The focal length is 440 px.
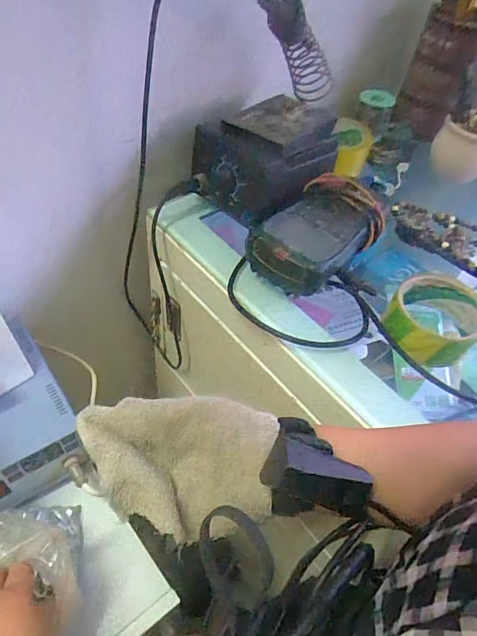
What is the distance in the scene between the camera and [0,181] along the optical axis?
0.549 m

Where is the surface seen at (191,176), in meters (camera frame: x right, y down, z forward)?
(-0.068, -0.198, 0.630)

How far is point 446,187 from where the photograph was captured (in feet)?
2.870

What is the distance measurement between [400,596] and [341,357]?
0.804 ft

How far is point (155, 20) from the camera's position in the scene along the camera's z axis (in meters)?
0.429

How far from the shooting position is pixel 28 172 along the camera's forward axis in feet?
1.803

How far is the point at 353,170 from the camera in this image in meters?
0.674

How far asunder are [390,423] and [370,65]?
2.223ft

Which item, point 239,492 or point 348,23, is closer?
point 239,492

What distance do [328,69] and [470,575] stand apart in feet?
2.517

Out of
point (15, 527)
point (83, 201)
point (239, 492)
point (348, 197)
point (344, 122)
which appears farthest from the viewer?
point (344, 122)

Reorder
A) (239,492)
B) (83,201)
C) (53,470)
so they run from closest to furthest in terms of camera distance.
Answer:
(239,492) < (53,470) < (83,201)

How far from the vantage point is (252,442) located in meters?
0.316

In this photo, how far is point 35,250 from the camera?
1.976 feet

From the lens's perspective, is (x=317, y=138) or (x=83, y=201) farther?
(x=83, y=201)

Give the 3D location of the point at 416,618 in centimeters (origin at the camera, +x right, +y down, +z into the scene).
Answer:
(8.5, 14.3, 20.7)

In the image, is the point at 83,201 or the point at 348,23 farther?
the point at 348,23

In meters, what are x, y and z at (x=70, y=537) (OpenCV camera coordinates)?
(-0.175, 0.230, 0.438)

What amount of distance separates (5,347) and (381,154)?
23.11 inches

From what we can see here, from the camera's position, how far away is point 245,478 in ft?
1.028

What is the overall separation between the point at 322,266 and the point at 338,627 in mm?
305

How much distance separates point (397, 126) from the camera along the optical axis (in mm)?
714

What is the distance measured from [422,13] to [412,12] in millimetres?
35
